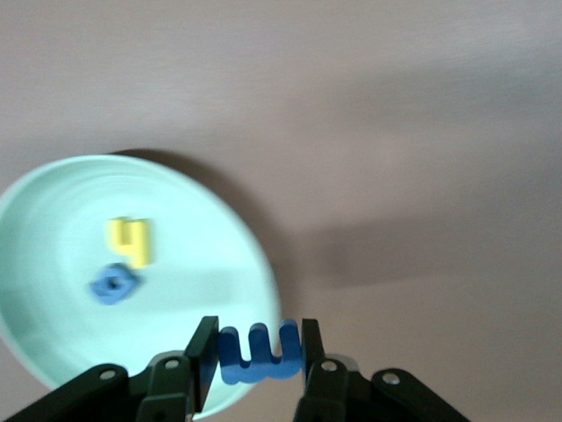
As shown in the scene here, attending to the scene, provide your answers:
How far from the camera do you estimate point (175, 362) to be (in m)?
0.117

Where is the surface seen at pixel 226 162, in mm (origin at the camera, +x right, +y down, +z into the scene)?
(-34, -30, 220)

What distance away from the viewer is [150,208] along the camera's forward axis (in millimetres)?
229

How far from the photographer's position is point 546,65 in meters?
0.188

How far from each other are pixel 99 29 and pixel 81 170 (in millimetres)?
84

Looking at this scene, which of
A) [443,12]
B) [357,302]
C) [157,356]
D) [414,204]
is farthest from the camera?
[357,302]

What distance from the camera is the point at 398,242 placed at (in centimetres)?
22.5

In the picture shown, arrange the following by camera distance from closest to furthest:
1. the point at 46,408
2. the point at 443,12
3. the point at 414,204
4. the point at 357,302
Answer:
the point at 46,408 < the point at 443,12 < the point at 414,204 < the point at 357,302

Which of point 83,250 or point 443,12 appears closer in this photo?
point 443,12

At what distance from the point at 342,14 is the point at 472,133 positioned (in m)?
0.100

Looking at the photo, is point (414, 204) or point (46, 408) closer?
point (46, 408)

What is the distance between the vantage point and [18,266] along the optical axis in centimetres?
24.2

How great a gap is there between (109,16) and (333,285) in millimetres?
216

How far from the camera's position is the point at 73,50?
0.210m

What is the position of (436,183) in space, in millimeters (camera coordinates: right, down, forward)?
(95, -17, 212)

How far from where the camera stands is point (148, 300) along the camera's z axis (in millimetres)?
251

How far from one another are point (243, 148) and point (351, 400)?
0.155 m

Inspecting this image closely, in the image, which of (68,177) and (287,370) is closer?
(287,370)

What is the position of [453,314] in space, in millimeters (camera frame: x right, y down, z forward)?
(118, 71, 236)

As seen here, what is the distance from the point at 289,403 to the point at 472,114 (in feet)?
0.799

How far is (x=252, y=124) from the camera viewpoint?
212 millimetres

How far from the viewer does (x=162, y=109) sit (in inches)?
8.45
